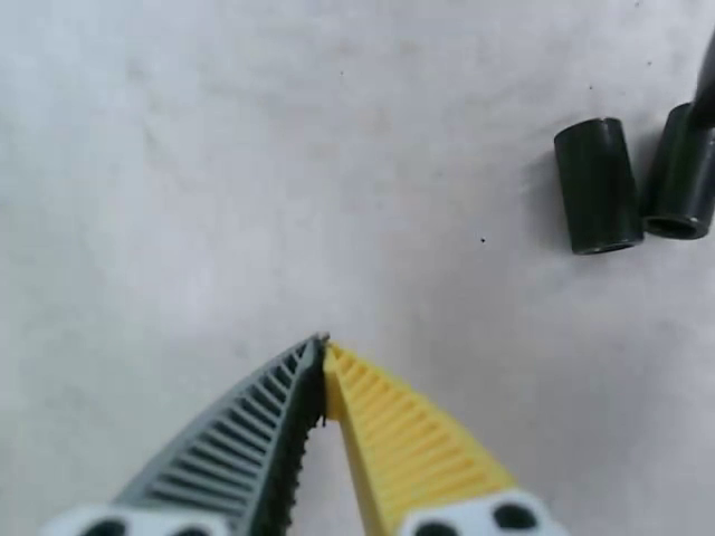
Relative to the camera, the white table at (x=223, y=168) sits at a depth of 15.8 cm.
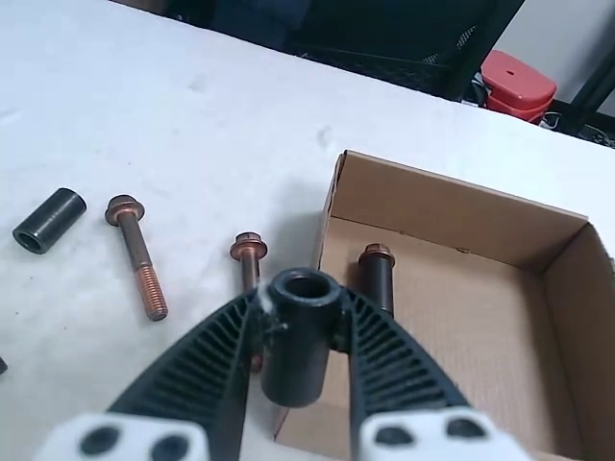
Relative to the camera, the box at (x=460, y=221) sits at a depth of 32.8 cm.
